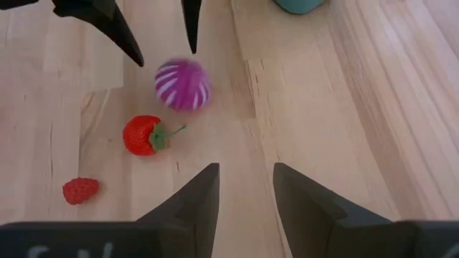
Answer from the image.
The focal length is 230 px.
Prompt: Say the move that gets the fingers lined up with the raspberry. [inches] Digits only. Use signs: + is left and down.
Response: 5.5, 2.6

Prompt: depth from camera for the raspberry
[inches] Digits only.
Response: 8.0

